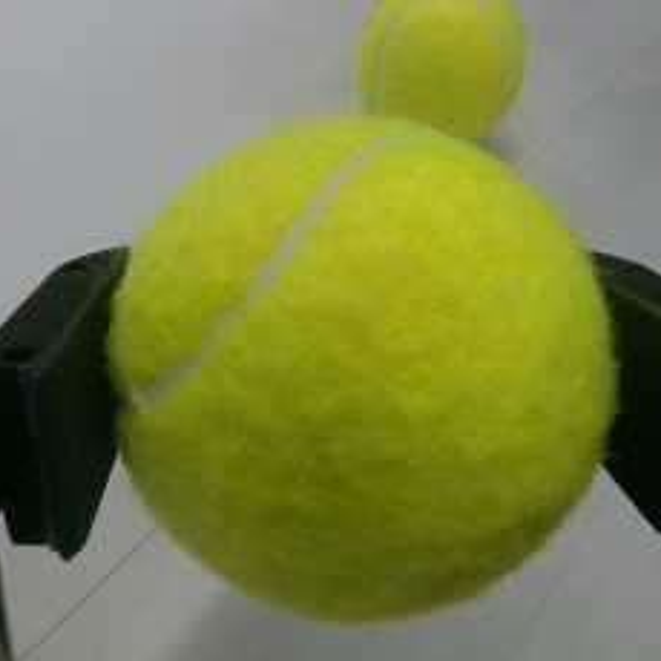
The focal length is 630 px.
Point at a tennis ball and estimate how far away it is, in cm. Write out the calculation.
Pixel: (441, 47)
Endpoints: (357, 70), (521, 70)
Span in the image = 521 - 357 = 164 px
Physical span ~ 6.1 cm
Depth = focal length * physical span / span in the image = 630 * 6.1 / 164 = 23.4 cm
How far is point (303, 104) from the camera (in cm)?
28.2
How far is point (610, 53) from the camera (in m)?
0.336
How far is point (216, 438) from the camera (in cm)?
6.2
